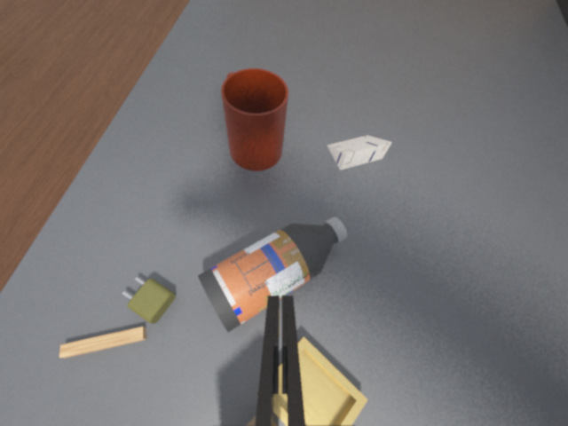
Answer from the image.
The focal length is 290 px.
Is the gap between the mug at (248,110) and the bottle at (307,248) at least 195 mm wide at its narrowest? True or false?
False.
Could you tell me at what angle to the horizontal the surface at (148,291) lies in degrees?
0
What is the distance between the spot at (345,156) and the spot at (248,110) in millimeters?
156
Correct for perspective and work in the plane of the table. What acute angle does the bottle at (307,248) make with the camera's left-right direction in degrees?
33
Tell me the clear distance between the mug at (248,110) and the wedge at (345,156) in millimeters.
72
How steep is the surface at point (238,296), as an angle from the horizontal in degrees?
25
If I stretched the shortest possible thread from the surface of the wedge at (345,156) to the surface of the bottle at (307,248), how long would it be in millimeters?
103
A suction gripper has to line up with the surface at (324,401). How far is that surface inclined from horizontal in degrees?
0
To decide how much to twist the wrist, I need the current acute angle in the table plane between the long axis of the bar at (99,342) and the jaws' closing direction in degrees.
13
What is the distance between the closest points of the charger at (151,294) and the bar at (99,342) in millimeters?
7
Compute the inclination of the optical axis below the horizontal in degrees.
63
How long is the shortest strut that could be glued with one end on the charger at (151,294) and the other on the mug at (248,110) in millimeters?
192
